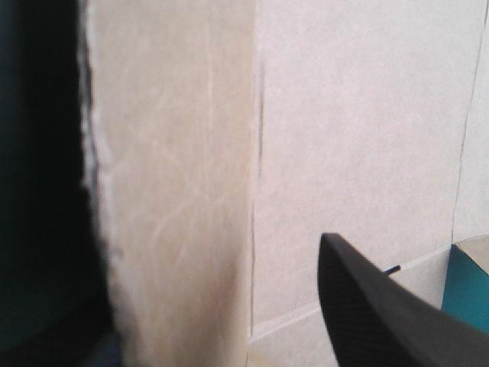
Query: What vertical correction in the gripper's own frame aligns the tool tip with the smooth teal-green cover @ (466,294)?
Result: Down 110 millimetres
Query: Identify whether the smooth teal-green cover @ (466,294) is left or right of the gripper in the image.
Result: Right
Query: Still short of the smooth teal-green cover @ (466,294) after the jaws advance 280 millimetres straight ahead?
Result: No
